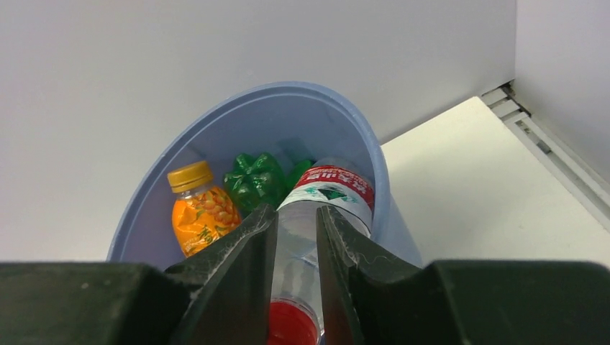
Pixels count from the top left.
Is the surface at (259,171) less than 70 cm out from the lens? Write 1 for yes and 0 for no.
1

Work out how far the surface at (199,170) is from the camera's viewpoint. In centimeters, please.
around 29.3 cm

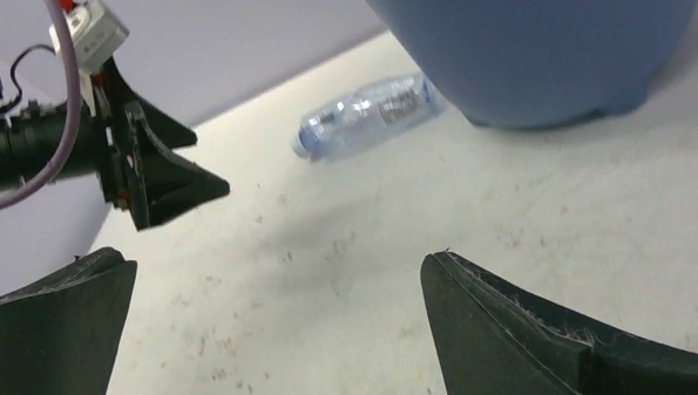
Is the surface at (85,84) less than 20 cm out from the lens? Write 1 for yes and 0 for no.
0

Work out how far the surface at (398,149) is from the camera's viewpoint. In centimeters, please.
around 54.2 cm

